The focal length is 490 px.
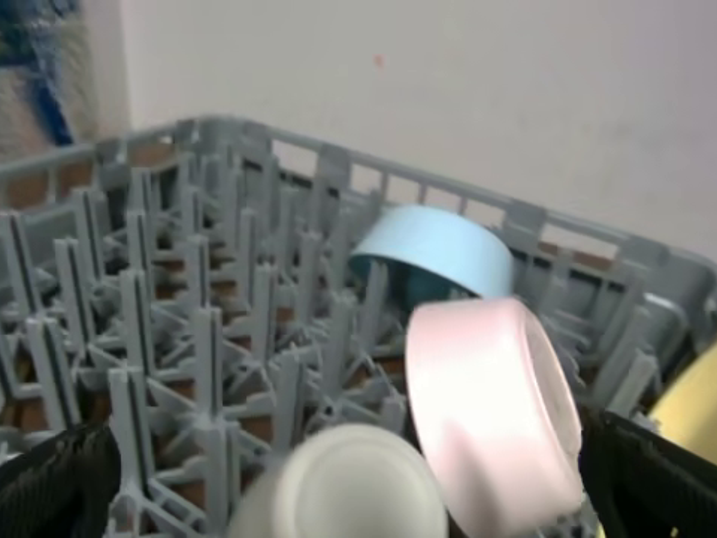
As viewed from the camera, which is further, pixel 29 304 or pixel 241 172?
pixel 241 172

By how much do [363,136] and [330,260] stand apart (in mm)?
246

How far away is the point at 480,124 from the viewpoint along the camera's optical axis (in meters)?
0.549

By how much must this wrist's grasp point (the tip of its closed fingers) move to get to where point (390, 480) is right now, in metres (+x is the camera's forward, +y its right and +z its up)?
(0.054, 0.013, -0.031)

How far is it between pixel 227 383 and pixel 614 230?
30.9 cm

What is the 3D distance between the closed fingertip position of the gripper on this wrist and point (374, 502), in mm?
61

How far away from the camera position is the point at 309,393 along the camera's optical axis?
29.7cm

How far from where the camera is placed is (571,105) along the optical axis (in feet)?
1.699

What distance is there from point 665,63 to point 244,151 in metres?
0.422

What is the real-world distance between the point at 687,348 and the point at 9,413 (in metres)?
0.445

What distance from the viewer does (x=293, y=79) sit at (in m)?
0.574

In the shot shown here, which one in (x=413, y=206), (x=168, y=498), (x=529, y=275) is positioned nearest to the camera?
(x=168, y=498)

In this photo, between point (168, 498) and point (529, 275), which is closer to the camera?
point (168, 498)

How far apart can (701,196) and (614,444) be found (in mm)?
557

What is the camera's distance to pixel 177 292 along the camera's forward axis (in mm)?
357

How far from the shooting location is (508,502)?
17.9cm

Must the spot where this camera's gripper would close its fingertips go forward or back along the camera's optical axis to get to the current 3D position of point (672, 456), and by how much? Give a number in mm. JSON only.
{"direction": "back", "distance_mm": 23}

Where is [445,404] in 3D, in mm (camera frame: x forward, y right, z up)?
(186, 33, -52)

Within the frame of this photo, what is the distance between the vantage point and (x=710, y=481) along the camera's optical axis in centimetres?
6.6

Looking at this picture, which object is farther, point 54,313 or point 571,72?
point 571,72

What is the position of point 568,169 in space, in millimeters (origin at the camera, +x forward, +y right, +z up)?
(547, 234, 111)

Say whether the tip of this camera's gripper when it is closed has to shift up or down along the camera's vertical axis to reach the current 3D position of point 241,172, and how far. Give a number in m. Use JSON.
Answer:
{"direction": "up", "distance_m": 0.121}

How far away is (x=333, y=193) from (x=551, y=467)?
1.066ft

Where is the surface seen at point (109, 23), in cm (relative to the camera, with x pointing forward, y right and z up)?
(59.5, -31.2, 30.8)

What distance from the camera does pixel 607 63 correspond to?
19.43 inches

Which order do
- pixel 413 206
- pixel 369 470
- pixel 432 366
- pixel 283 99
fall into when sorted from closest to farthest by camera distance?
pixel 369 470 → pixel 432 366 → pixel 413 206 → pixel 283 99

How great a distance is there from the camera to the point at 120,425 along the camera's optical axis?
0.687ft
